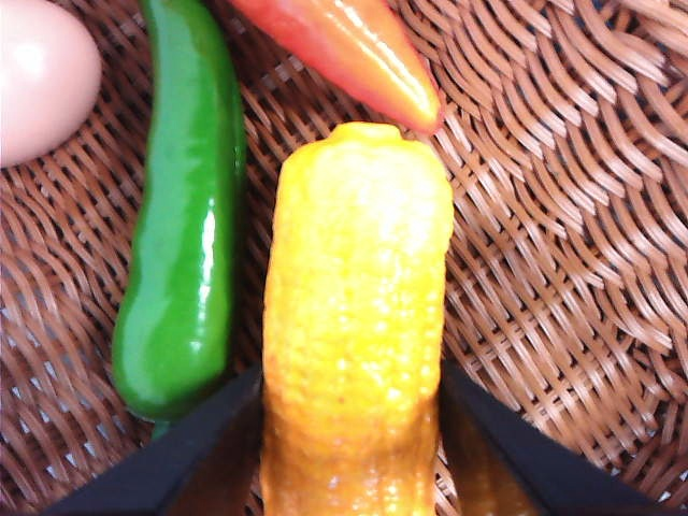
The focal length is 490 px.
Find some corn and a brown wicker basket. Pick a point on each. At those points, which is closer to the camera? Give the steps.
Corn: pixel (360, 324), depth ≈ 10.1 cm
Brown wicker basket: pixel (559, 215), depth ≈ 14.4 cm
Compare the depths: 10.1 < 14.4
Closer to the camera: corn
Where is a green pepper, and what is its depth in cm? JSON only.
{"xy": [184, 238], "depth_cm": 13.4}
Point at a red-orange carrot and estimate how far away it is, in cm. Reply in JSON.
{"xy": [355, 48], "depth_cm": 13.5}
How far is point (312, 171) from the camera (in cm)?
10.4
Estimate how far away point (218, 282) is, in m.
0.14
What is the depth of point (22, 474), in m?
0.15
